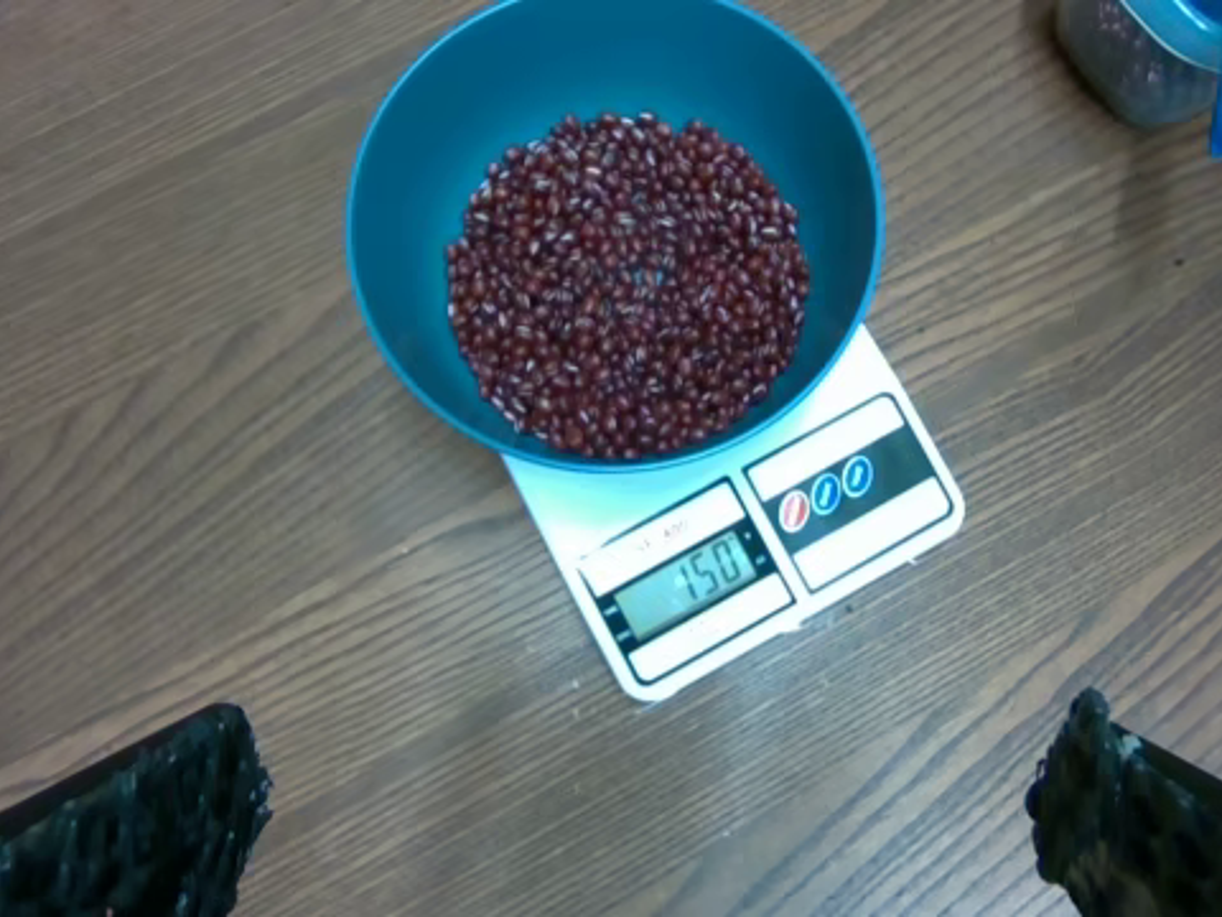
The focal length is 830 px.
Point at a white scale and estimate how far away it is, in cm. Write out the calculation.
Pixel: (716, 546)
Opposite edges: (568, 587), (912, 410)
Span in pixels = sqrt((912 - 568)^2 + (587 - 410)^2) = 387 px
Actual span ≈ 15.3 cm
Distance = focal length * actual span / span in pixels = 830 * 15.3 / 387 = 32.8 cm
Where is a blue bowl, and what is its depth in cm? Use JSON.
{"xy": [681, 59], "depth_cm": 29.9}
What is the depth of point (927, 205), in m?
0.371
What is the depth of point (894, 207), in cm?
37.1
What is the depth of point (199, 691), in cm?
32.5
